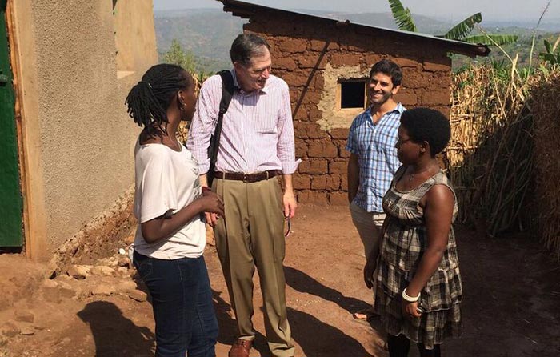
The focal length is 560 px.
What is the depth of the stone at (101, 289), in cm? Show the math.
Endpoints: (90, 290), (114, 291)
Actual size ≈ 19.0 cm
Apparent size = √((114 − 90)² + (291 − 290)²) = 24 px
Distance = focal length × actual size ÷ apparent size = 560 × 19.0 ÷ 24 = 443.3 cm
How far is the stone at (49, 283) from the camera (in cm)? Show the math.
Endpoints: (43, 282), (58, 284)
Actual size ≈ 11.9 cm
Apparent size = √((58 − 43)² + (284 − 282)²) = 15 px
Distance = focal length × actual size ÷ apparent size = 560 × 11.9 ÷ 15 = 444.3 cm
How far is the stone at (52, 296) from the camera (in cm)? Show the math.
Endpoints: (42, 295), (60, 295)
Actual size ≈ 13.4 cm
Apparent size = 60 − 42 = 18 px
Distance = focal length × actual size ÷ apparent size = 560 × 13.4 ÷ 18 = 416.9 cm
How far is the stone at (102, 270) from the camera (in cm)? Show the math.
Endpoints: (90, 269), (115, 271)
Actual size ≈ 22.0 cm
Apparent size = √((115 − 90)² + (271 − 269)²) = 25 px
Distance = focal length × actual size ÷ apparent size = 560 × 22.0 ÷ 25 = 492.8 cm
